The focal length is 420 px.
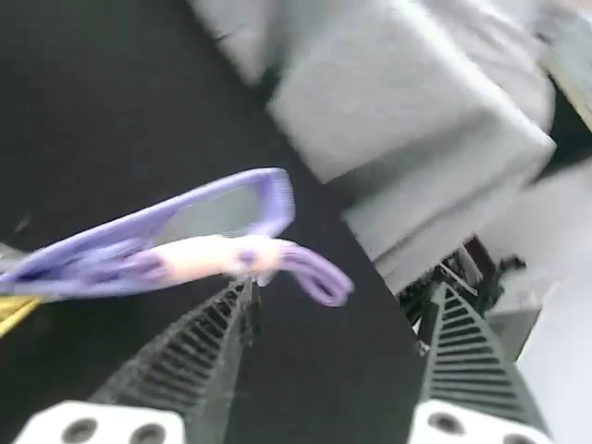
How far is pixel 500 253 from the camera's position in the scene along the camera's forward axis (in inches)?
70.79

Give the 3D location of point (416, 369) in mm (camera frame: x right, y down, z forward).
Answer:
(146, 176, 489)

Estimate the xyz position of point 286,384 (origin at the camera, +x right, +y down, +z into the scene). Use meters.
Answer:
(-0.004, 0.157, 0.397)

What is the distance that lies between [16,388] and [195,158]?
0.25m

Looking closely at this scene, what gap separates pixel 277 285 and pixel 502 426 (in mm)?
362

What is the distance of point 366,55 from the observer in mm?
492

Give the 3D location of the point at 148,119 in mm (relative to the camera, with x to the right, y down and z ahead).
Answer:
(-145, -100, 430)

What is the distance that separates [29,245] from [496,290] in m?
1.55

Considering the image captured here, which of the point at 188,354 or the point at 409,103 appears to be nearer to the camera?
the point at 188,354

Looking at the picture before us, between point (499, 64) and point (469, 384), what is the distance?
53.5 cm

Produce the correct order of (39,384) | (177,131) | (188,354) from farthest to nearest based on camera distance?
(177,131), (39,384), (188,354)

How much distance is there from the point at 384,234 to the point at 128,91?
1.176ft

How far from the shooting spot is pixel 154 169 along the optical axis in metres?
0.41

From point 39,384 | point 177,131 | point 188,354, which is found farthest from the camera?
point 177,131

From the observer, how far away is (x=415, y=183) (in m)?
0.54

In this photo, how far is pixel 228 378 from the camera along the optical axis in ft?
0.32

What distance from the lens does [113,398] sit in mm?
81

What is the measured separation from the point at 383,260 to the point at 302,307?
195 millimetres

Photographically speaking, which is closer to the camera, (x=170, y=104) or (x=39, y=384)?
(x=39, y=384)

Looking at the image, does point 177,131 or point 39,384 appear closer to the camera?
point 39,384

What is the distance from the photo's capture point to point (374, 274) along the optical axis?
512 millimetres

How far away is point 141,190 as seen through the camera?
1.298 feet

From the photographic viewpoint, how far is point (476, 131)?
1.602ft
